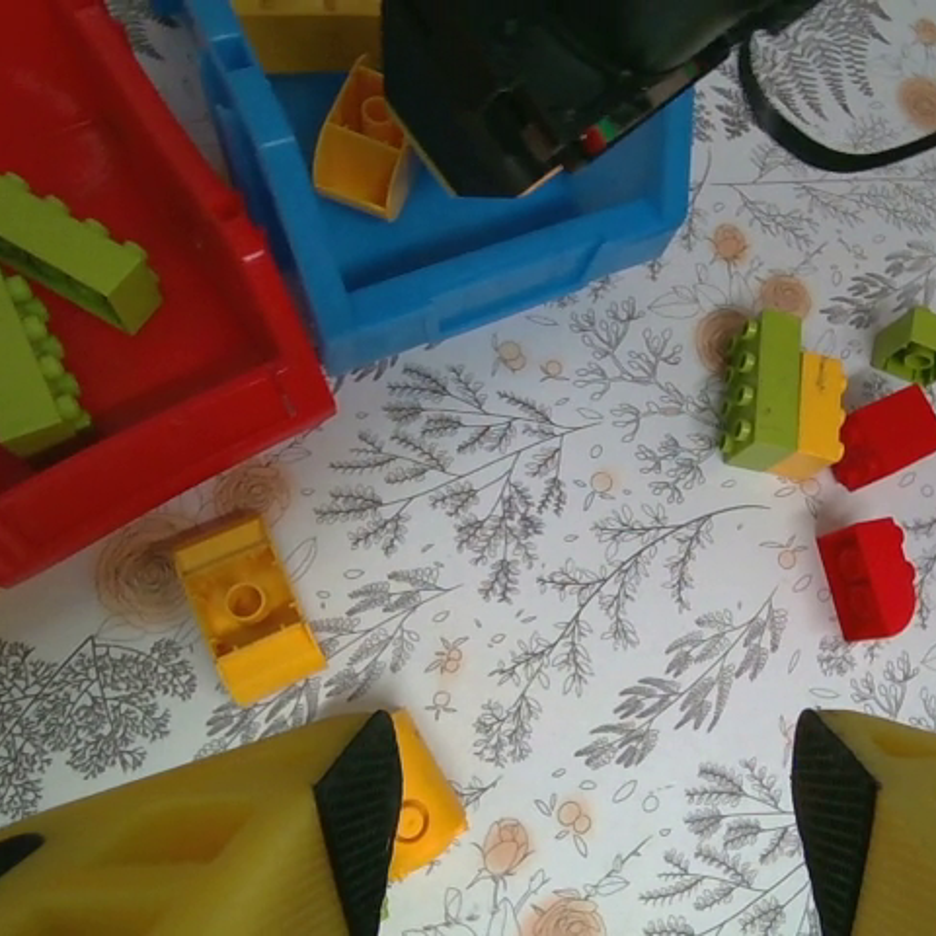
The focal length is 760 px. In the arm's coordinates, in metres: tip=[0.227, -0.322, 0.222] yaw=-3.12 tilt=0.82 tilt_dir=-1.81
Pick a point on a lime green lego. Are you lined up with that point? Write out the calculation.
Lime green lego: pixel (14, 359)
Spot straight below the gripper: (450, 738)
Offset right in the image: about -0.151 m
Offset up in the image: about 0.120 m
Image right, in the arm's axes = (cos(yaw), sin(yaw)) = (cos(-3.12), sin(-3.12)) = (-1.000, -0.022)
Image up, in the arm's axes = (-sin(yaw), cos(yaw)) = (0.022, -1.000)
Move = offset right * image right + offset up * image up = -0.151 * (-1.000, -0.022) + 0.120 * (0.022, -1.000) = (0.154, -0.117) m
Goal = tip + move = (0.227, -0.322) + (0.154, -0.117) = (0.381, -0.439) m
Length of the move = sqrt(0.154^2 + (-0.117)^2) = 0.193 m
Lined up (within 0.02 m)? 0.193 >= 0.02, so no
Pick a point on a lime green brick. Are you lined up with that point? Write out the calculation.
Lime green brick: pixel (763, 359)
Spot straight below the gripper: (450, 738)
Offset right in the image: about 0.123 m
Offset up in the image: about 0.150 m
Image right, in the arm's axes = (cos(yaw), sin(yaw)) = (cos(-3.12), sin(-3.12)) = (-1.000, -0.022)
Image up, in the arm's axes = (-sin(yaw), cos(yaw)) = (0.022, -1.000)
Move = offset right * image right + offset up * image up = 0.123 * (-1.000, -0.022) + 0.150 * (0.022, -1.000) = (-0.120, -0.153) m
Goal = tip + move = (0.227, -0.322) + (-0.120, -0.153) = (0.107, -0.475) m
Length of the move = sqrt((-0.120)^2 + (-0.153)^2) = 0.194 m
Lined up (within 0.02 m)? 0.194 >= 0.02, so no
